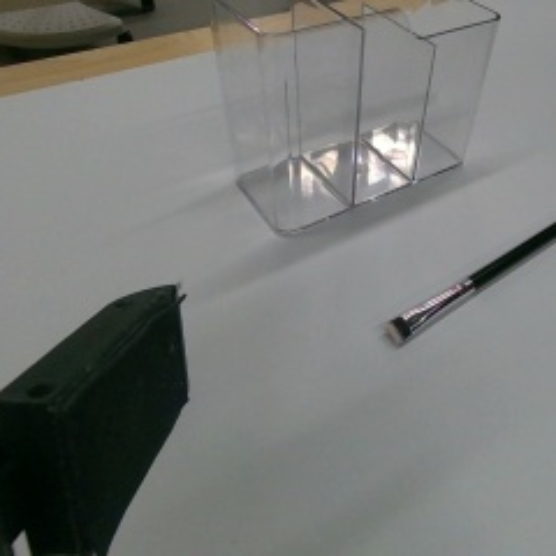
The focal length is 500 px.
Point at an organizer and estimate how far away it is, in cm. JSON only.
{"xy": [353, 75], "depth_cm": 21.1}
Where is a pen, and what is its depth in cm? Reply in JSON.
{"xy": [413, 320], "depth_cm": 21.8}
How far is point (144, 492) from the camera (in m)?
0.169
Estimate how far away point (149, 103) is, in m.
0.339
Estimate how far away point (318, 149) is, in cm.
22.9
